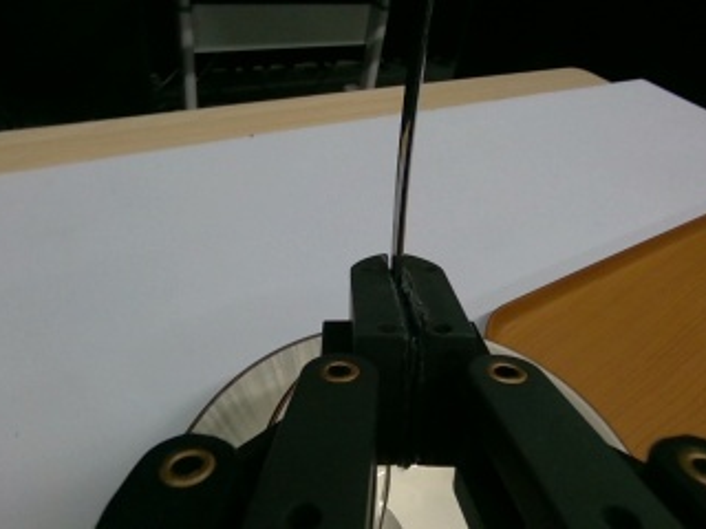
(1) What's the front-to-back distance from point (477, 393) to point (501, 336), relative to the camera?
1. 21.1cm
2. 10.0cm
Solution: 1
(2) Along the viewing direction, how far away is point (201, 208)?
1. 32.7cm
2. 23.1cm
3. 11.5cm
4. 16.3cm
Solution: 1
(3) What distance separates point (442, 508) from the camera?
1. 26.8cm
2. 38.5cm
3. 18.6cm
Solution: 3
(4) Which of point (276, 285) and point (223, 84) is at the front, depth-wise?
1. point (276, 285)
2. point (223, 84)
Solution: 1
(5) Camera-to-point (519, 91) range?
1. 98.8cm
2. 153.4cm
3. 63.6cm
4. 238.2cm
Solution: 3
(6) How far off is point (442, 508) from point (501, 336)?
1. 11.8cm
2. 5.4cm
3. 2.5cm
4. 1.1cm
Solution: 1
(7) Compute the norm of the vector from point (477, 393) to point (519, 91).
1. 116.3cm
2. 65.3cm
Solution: 2
